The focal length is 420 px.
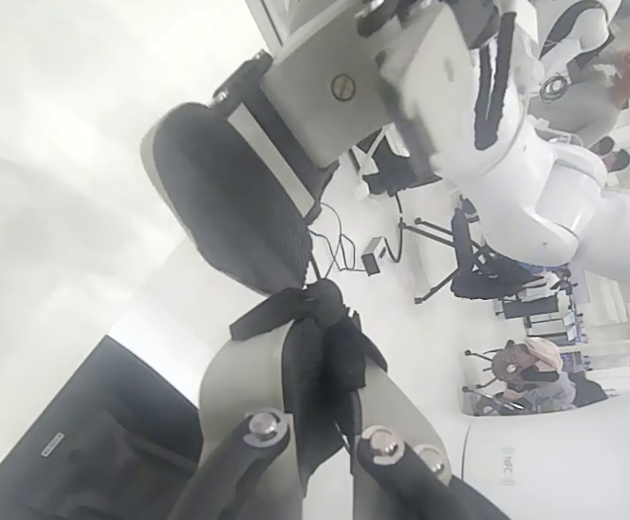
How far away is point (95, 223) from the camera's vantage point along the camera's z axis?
0.364m

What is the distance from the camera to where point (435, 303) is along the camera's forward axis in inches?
133.68

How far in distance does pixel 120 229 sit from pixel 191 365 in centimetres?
48.1

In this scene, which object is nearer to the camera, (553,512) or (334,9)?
(334,9)

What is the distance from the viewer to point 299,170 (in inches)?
6.81

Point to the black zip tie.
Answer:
[328, 304]

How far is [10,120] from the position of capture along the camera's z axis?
13.15 inches

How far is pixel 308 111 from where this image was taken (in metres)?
0.164

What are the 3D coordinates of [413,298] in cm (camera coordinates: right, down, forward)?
(70.1, 30.0, 295.4)

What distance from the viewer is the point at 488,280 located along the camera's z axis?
312.4cm

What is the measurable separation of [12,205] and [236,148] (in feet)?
0.790

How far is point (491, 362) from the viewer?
393.8 cm

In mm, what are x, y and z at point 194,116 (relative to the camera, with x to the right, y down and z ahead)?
(-39, -45, 152)

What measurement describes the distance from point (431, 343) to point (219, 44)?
2879mm

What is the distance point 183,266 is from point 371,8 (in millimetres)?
1235

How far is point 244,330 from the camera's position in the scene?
0.383 ft

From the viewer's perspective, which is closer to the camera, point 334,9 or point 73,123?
point 334,9

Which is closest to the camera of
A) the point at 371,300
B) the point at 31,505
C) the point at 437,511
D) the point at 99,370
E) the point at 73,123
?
the point at 437,511
